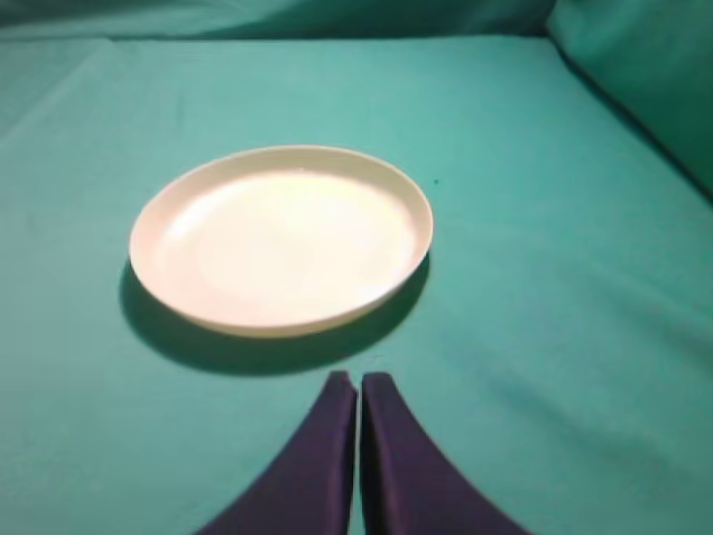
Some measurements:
Give me the range from the camera to the plate at column 280, row 236. Give it in centimetres. A rough figure will do. Just the number.
=> 35
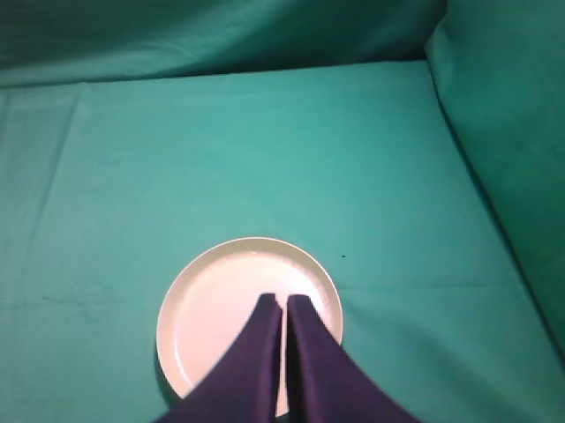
Give me the range from the camera to the plate at column 213, row 318. Give it in centimetres. A rough figure will do. Just the number.
=> 44
